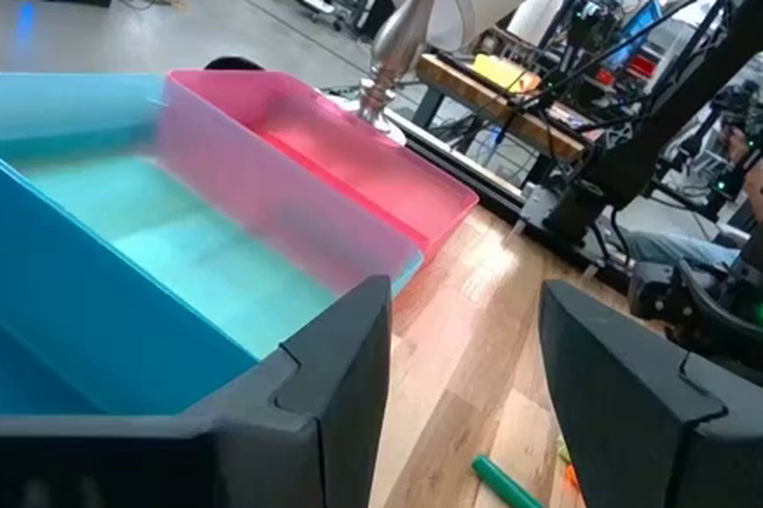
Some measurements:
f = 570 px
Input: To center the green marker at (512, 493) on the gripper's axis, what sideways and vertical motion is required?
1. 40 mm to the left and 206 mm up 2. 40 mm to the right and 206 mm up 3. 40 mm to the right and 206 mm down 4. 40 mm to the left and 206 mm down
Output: 3
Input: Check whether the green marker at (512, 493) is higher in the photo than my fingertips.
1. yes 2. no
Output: 2
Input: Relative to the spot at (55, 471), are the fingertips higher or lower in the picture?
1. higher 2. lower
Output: 1
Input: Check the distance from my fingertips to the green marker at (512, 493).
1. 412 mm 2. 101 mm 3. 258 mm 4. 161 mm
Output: 3
